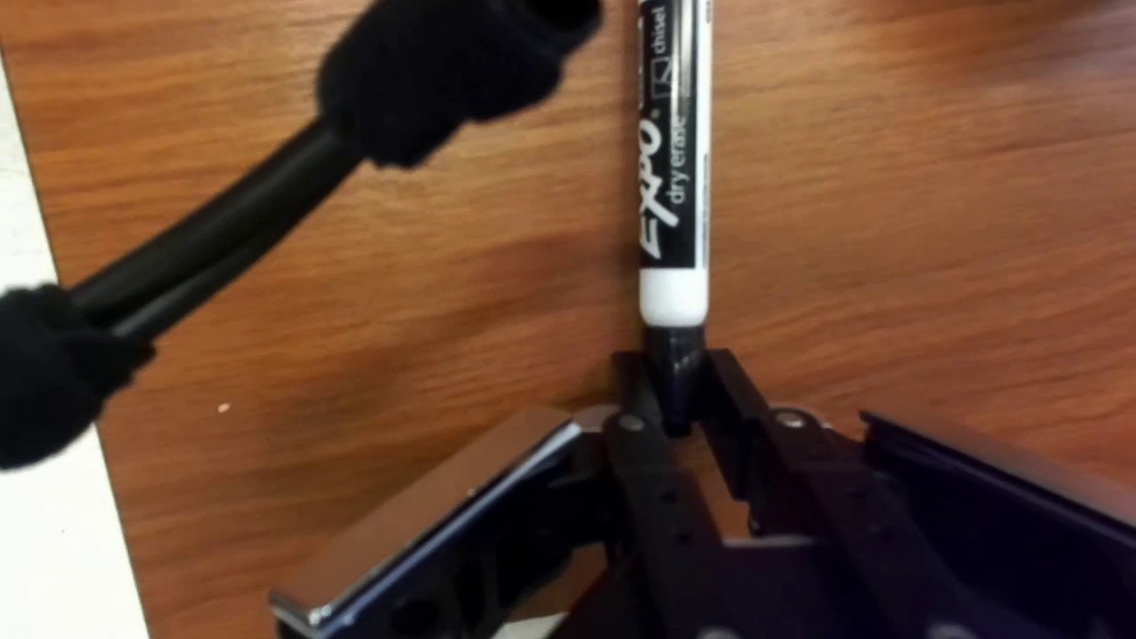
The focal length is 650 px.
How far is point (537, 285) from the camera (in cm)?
17.2
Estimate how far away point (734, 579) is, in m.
0.081
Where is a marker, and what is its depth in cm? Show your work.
Position in the image: (672, 158)
Edge pixels: (640, 217), (708, 217)
Span in the image = 708 - 640 = 68 px
True span: about 1.6 cm
Depth = focal length * true span / span in the image = 650 * 1.6 / 68 = 15.3 cm
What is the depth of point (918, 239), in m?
0.176
